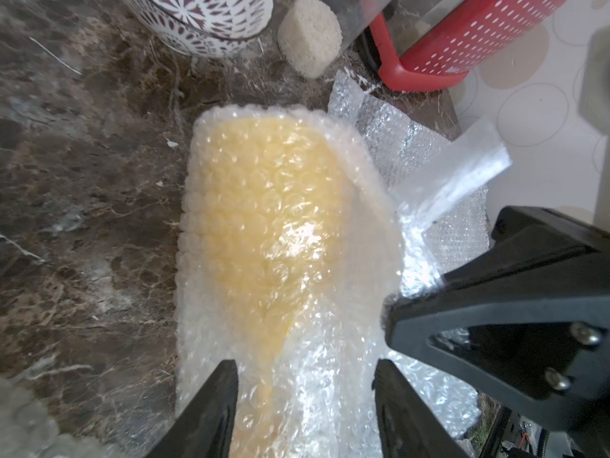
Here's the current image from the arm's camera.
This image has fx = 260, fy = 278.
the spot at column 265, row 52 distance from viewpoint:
25.9 centimeters
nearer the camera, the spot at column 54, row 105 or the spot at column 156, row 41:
the spot at column 54, row 105
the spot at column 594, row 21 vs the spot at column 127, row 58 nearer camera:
the spot at column 127, row 58
